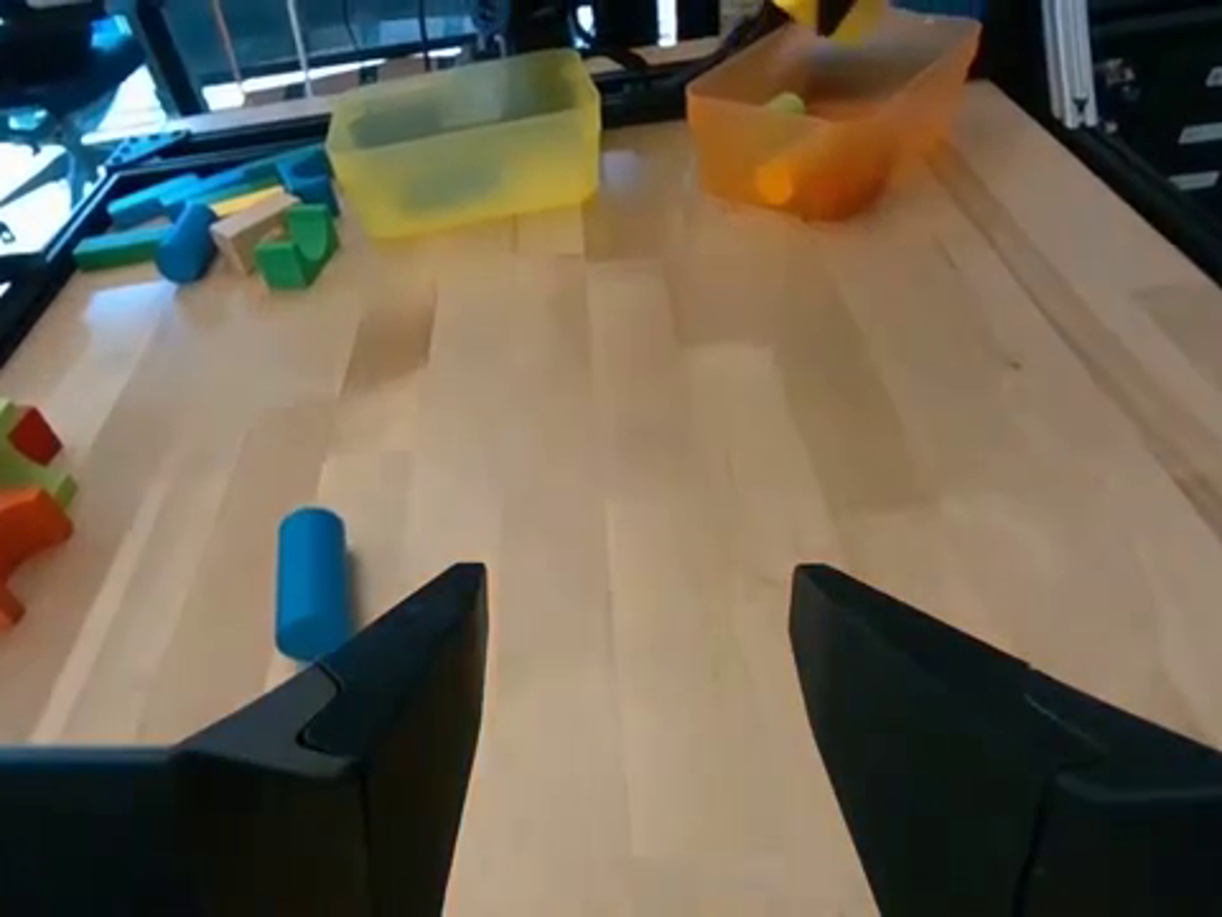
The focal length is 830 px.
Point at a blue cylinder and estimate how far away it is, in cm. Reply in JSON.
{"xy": [311, 589], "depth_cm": 32.3}
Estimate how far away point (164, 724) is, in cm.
32.0
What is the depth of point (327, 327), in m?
0.51
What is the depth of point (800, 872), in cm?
25.1
